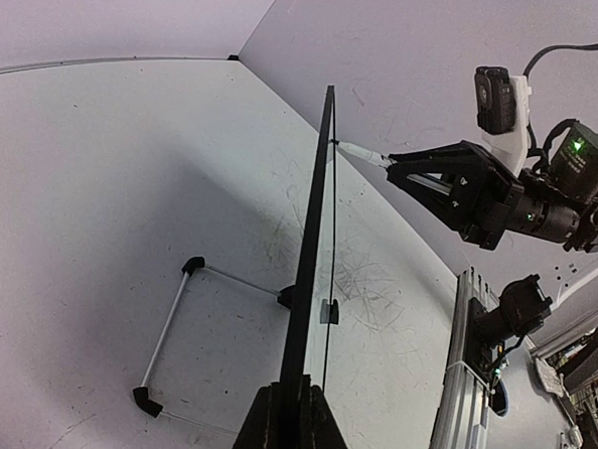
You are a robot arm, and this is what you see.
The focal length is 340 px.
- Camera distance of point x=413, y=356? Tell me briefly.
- Somewhere near 17.2 inches.
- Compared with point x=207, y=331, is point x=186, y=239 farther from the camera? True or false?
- true
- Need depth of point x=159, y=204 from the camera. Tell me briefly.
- Around 13.6 inches.
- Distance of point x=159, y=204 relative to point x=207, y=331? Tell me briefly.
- approx 5.8 inches
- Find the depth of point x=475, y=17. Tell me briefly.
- Somewhere near 21.1 inches.
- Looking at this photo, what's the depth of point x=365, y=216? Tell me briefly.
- Looks like 24.0 inches.
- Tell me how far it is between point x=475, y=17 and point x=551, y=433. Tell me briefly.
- I'd say 36.1 inches.
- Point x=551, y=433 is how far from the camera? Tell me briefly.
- Roughly 21.0 inches from the viewpoint.
